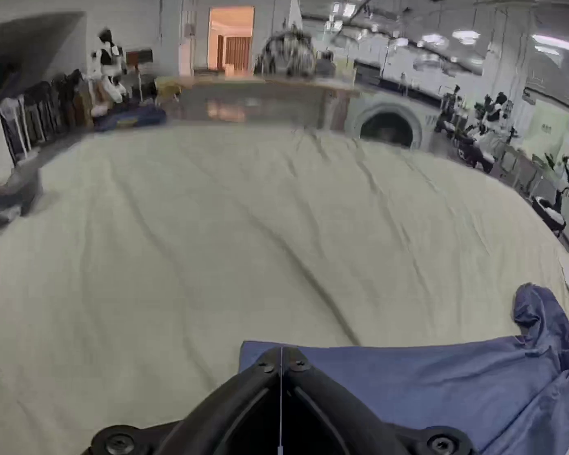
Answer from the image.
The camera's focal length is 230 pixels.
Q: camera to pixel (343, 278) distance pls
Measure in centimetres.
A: Its depth is about 28 centimetres.
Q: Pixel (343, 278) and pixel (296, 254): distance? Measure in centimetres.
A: Best guess: 7 centimetres.
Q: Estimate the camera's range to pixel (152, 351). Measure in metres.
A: 0.17 metres from the camera.
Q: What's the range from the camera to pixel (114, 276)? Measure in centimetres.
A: Maybe 22 centimetres.
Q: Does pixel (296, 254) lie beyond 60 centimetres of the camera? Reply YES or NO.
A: NO.
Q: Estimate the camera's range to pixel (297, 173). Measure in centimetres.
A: The depth is 48 centimetres.
